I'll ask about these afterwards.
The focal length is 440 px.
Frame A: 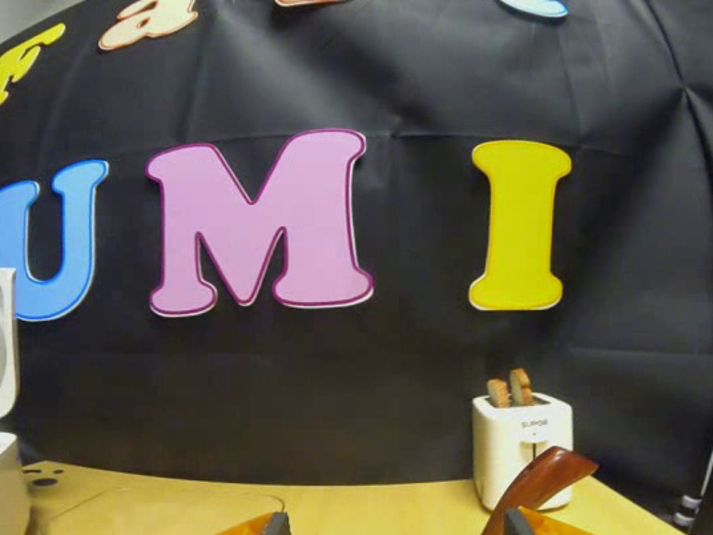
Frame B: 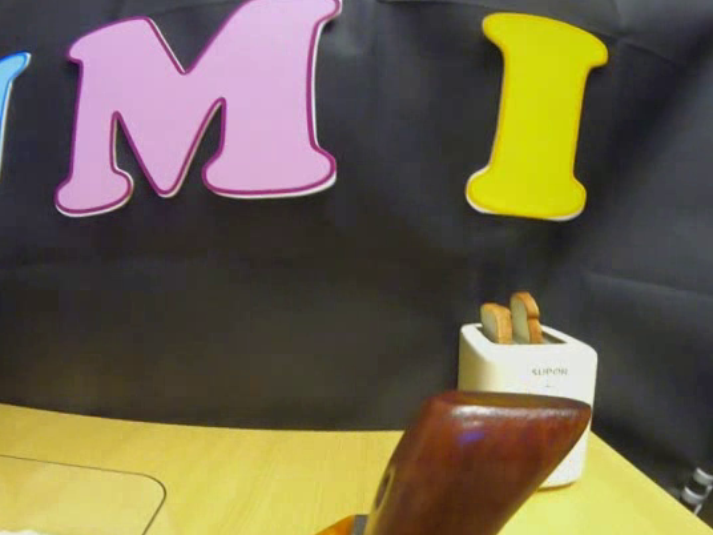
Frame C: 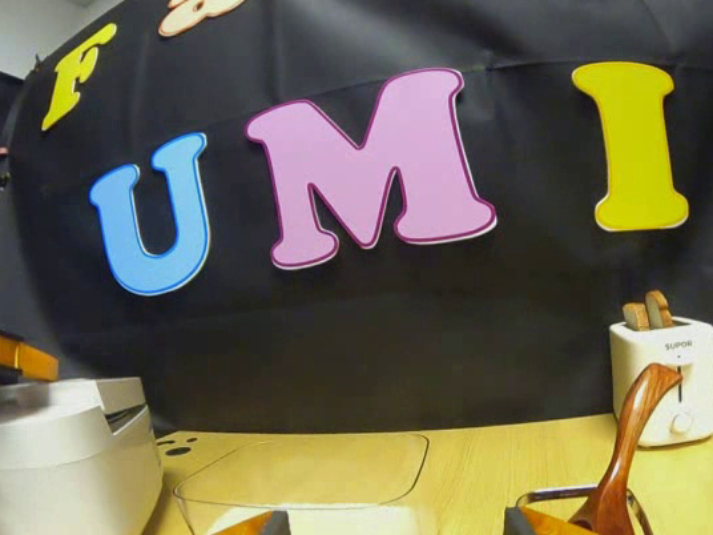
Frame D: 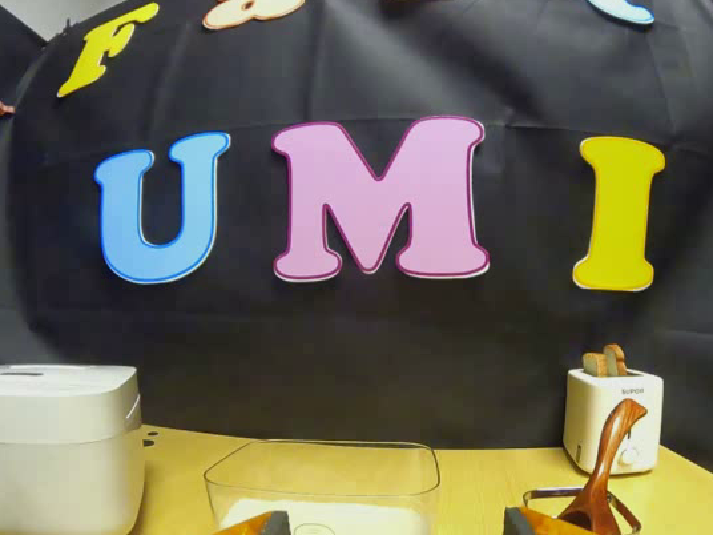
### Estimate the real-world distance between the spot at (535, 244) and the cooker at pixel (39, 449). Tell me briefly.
~72.7 cm

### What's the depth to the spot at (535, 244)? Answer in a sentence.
It's roughly 66.1 cm from the lens.

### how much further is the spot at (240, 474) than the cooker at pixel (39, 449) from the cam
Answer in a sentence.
The spot at (240, 474) sits 10.9 cm further back.

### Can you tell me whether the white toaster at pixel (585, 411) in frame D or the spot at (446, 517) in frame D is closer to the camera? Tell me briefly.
The spot at (446, 517) in frame D, it seems.

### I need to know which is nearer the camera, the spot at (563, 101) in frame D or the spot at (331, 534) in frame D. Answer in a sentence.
The closer one is the spot at (331, 534) in frame D.

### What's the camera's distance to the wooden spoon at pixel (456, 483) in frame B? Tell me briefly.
Depth: 6.0 cm.

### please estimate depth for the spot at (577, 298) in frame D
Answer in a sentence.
It's about 65.3 cm away.

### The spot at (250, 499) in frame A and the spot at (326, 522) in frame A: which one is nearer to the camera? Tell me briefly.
Looks like the spot at (326, 522) in frame A.

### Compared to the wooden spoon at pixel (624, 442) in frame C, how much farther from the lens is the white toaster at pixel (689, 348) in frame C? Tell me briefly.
20.5 cm farther.

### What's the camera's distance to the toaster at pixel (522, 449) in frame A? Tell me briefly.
Roughly 46.6 cm.

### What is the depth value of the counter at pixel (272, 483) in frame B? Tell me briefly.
Looks like 40.6 cm.

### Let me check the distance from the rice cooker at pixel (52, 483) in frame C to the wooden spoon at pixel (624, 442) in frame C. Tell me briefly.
Looks like 45.5 cm.

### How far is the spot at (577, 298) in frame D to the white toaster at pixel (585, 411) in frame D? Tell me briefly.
Straight line: 21.8 cm.

